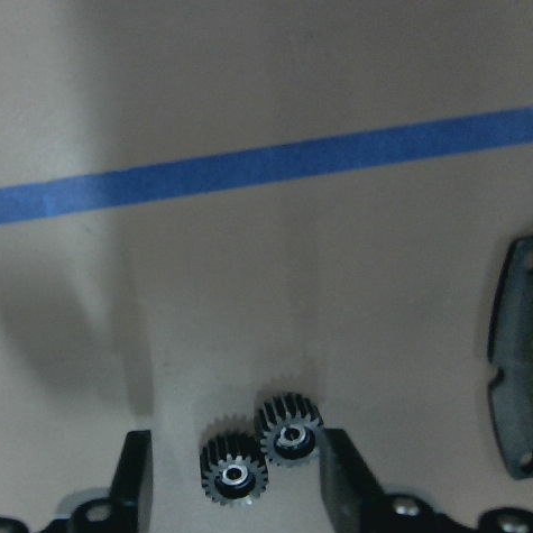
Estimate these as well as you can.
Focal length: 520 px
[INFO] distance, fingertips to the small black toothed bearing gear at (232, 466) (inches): 0.3
